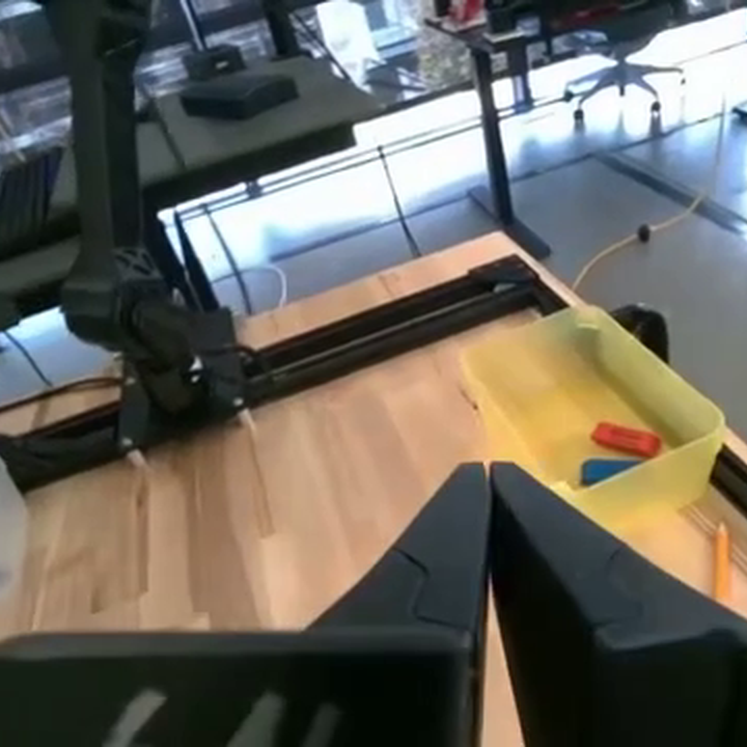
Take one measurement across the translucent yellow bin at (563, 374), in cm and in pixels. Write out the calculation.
Physical size: about 20.3 cm
Opposite edges: (491, 336), (690, 504)
Size in pixels = sqrt((690 - 491)^2 + (504 - 336)^2) = 260 px
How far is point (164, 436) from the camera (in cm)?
65.0
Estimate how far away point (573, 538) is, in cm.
7.8
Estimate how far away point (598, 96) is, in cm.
377.2
